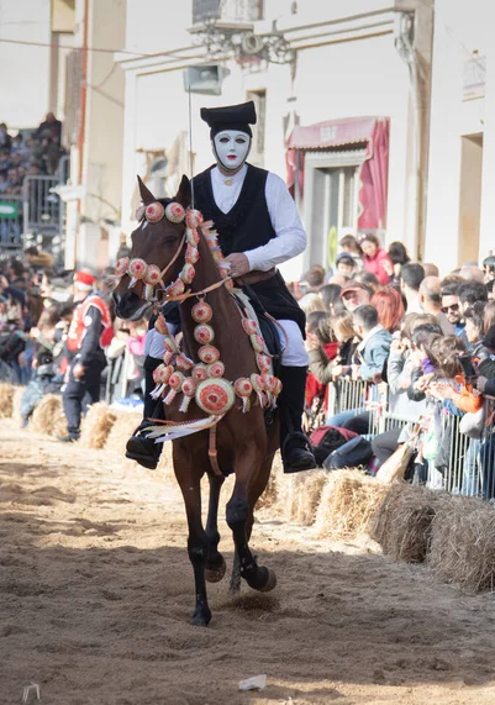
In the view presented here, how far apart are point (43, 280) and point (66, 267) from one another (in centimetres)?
822

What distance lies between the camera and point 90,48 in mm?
31607

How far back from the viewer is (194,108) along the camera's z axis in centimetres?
2662

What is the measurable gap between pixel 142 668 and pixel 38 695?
74cm

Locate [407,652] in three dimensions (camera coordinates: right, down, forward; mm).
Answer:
(790, 1478, 7028)

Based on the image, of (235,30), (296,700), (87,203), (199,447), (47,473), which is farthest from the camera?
(87,203)

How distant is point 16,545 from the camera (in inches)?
398

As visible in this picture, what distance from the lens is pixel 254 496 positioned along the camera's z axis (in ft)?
27.2

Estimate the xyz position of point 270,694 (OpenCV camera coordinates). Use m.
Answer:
(0.10, 1.45, 6.03)

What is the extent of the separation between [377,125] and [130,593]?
1270cm

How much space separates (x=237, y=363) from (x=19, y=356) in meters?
14.9

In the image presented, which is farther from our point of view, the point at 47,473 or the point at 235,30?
the point at 235,30

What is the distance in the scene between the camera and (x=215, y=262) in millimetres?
7767

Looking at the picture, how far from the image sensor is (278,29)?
22.5 metres

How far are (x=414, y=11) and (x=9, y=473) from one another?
8840 millimetres

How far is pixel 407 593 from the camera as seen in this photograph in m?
8.79

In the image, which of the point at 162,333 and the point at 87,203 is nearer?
the point at 162,333

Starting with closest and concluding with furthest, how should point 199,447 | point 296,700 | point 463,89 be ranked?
point 296,700, point 199,447, point 463,89

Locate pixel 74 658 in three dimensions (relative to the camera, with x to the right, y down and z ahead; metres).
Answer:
(-0.80, 1.41, 6.59)

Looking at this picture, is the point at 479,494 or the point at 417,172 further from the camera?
the point at 417,172

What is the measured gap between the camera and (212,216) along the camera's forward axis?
8306mm

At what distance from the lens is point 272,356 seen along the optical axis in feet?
26.8

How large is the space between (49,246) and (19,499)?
21774mm
